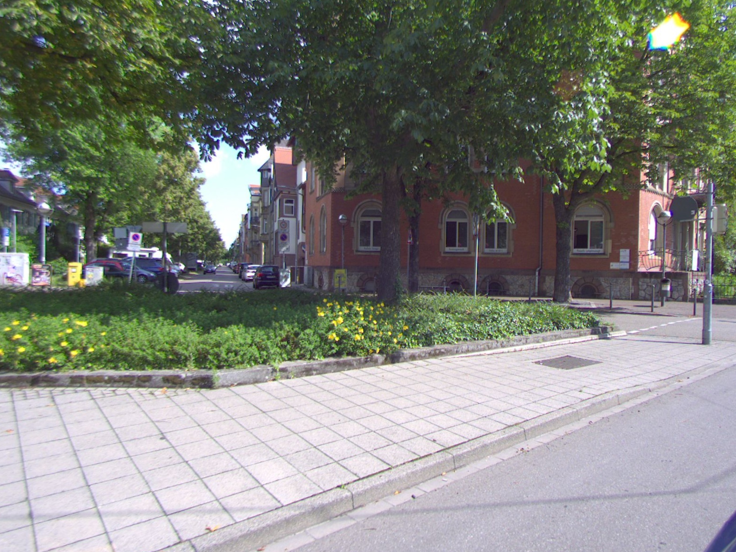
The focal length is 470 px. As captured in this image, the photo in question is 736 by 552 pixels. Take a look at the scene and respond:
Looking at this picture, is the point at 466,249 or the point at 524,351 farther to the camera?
the point at 466,249

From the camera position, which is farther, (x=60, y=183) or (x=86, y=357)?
(x=60, y=183)

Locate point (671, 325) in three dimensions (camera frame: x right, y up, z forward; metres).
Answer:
(8.50, -1.33, 12.83)

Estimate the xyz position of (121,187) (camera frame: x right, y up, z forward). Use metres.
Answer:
(-19.84, 6.91, 38.29)

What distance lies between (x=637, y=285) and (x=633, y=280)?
27 cm

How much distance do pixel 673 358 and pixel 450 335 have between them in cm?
419

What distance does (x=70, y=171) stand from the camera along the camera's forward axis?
36.6m

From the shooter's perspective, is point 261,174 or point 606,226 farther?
point 261,174

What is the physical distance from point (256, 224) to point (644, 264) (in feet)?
203

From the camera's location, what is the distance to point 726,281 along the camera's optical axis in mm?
21164

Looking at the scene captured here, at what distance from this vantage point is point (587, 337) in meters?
10.1

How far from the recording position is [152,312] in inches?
279

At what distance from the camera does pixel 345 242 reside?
24.6m

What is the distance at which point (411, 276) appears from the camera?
21445 mm

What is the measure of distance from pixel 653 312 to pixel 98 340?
17530 mm

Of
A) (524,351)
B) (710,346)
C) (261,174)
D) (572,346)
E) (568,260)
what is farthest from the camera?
(261,174)

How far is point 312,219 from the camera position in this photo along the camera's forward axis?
31684mm

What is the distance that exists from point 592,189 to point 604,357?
1265 centimetres

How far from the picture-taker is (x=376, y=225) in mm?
29626

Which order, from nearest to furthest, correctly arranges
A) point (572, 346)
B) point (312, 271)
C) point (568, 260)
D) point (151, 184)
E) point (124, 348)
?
1. point (124, 348)
2. point (572, 346)
3. point (568, 260)
4. point (312, 271)
5. point (151, 184)

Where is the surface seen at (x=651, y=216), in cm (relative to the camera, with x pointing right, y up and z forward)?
(1379, 277, 2223)

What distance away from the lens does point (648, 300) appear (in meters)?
20.2

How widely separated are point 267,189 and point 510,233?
4311 centimetres
